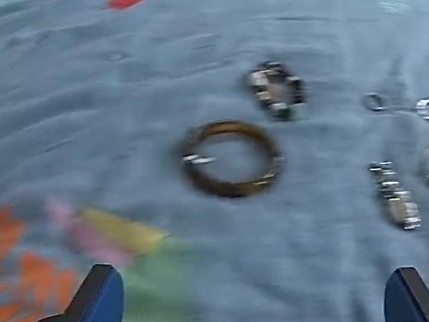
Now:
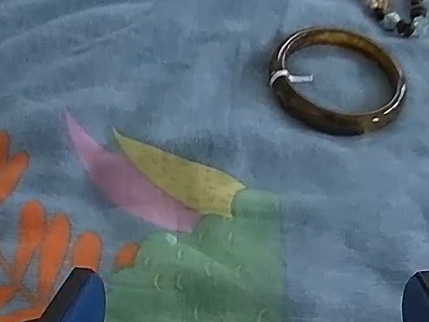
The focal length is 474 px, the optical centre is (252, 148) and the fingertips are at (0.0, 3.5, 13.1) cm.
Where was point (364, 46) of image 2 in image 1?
[253, 131]
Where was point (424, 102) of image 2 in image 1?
[296, 169]
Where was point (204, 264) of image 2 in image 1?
[140, 284]
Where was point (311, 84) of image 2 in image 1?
[212, 163]
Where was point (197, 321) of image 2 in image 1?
[136, 319]
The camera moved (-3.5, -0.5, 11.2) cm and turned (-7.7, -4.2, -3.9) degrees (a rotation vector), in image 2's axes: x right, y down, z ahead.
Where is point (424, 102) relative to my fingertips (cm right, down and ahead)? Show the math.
In image 1: (296, 169)
Lens distortion: too large to triangulate
Depth ~ 25.3 cm
Right of the camera ~ 9.7 cm
Down from the camera ~ -2.6 cm
Offset = (right, down, depth) - fingertips = (9.7, -2.6, 25.3) - (0.0, 3.5, 13.1) = (9.7, -6.1, 12.2) cm
If I closed now, would that point be between the fingertips? no
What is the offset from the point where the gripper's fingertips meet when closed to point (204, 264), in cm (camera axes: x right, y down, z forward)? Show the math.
In image 1: (140, 284)
Lens distortion: too large to triangulate
Depth ~ 18.7 cm
Right of the camera = (x - centre x) * depth / focal length = (204 - 252) * 18.7 / 474 = -1.9 cm
Down from the camera = (y - centre y) * depth / focal length = (264 - 148) * 18.7 / 474 = 4.6 cm
Offset = (right, down, depth) - fingertips = (-1.9, 4.6, 18.7) - (0.0, 3.5, 13.1) = (-1.9, 1.1, 5.6) cm
If I closed now, would that point be between the fingertips? no
